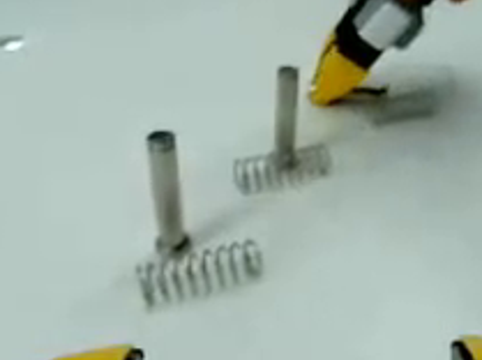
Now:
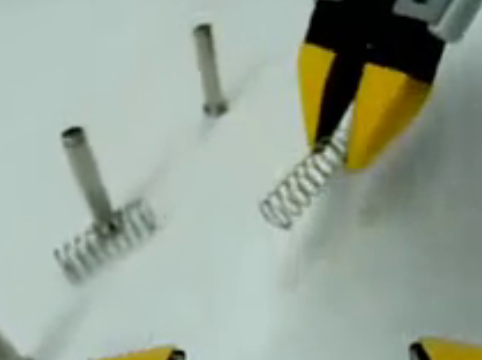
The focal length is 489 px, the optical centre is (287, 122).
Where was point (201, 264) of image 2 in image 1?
[353, 214]
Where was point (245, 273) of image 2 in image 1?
[388, 230]
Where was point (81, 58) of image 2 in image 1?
[274, 45]
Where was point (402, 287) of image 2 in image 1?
out of view
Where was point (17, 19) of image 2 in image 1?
[215, 1]
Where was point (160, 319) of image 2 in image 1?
[306, 243]
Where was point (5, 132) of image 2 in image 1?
[196, 80]
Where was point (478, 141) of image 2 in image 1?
out of view
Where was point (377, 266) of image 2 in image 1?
out of view
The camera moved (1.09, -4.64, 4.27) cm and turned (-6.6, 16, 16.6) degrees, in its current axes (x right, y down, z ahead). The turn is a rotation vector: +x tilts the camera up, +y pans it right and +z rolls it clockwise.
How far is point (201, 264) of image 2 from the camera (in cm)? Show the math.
Match in image 1: (353, 214)
Lens distortion: too large to triangulate
Depth ≈ 21.3 cm
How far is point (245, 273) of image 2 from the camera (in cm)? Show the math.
Match in image 1: (388, 230)
Lens distortion: too large to triangulate
Depth ≈ 20.8 cm
